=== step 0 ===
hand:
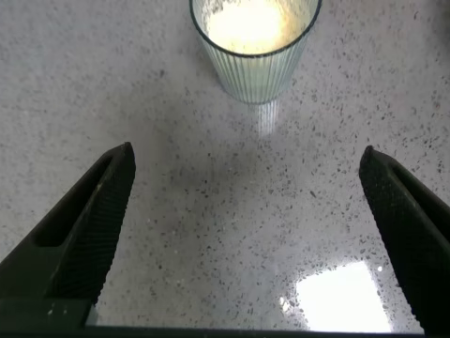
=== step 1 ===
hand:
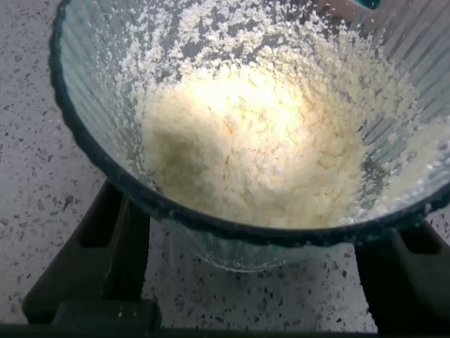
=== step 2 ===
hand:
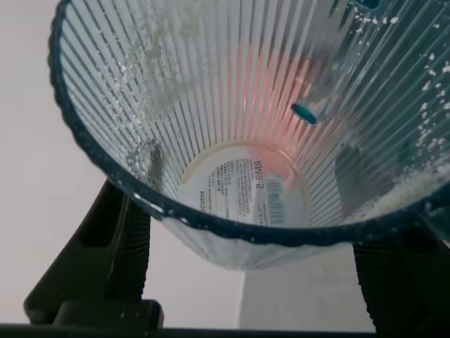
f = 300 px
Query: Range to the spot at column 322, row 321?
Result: Around 41.4 cm
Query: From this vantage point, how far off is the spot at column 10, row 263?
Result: Around 52.7 cm
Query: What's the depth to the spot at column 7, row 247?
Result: Around 51.3 cm
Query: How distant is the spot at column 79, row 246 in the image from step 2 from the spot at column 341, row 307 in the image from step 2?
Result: Around 37.0 cm
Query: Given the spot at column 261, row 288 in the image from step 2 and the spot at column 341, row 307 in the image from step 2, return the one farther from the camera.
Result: The spot at column 261, row 288 in the image from step 2
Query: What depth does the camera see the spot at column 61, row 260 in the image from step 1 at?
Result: Around 7.5 cm
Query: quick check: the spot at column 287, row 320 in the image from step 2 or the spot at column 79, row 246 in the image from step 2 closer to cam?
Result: The spot at column 79, row 246 in the image from step 2
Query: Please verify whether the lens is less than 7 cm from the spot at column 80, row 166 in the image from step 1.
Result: No
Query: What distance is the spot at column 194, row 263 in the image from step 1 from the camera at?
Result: Around 14.4 cm
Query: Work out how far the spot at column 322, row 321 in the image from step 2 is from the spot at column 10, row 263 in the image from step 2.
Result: Around 52.8 cm
